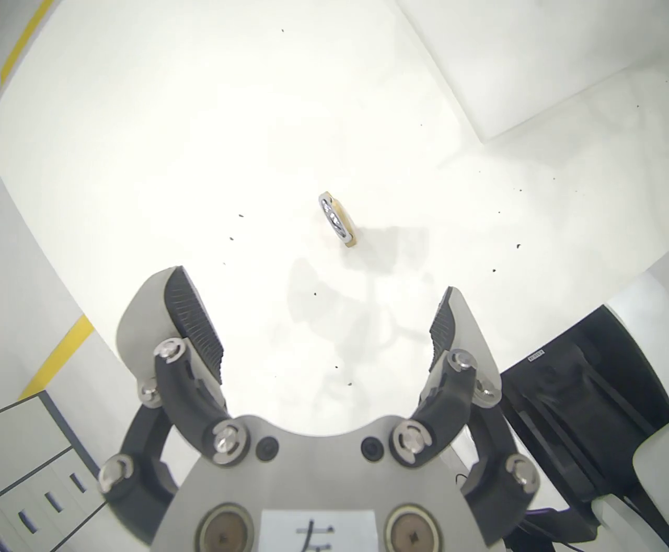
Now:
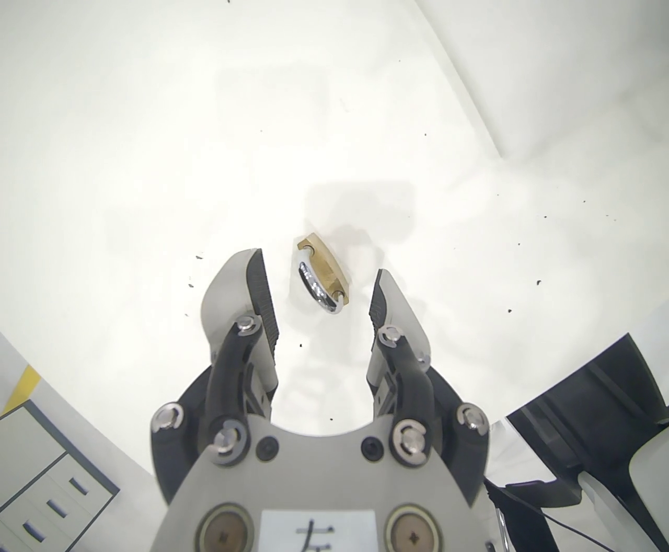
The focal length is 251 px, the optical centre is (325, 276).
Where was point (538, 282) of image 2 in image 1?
[518, 246]
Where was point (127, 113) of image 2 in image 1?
[201, 105]
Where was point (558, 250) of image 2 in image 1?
[534, 218]
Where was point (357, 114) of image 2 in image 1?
[369, 109]
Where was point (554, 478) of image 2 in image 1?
[567, 506]
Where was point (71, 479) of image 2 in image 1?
[72, 474]
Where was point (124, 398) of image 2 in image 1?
hidden
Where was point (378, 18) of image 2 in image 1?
[387, 43]
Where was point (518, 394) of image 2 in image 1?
[507, 355]
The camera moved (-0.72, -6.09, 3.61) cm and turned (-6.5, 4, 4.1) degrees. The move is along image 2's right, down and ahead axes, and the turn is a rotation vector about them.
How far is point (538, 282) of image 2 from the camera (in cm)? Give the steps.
Same point in image 1: (518, 246)
Lens distortion: too large to triangulate
Depth by eye ≈ 16.2 cm
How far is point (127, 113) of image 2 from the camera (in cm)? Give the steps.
Same point in image 1: (201, 105)
Lens distortion: too large to triangulate
Depth by eye ≈ 15.5 cm
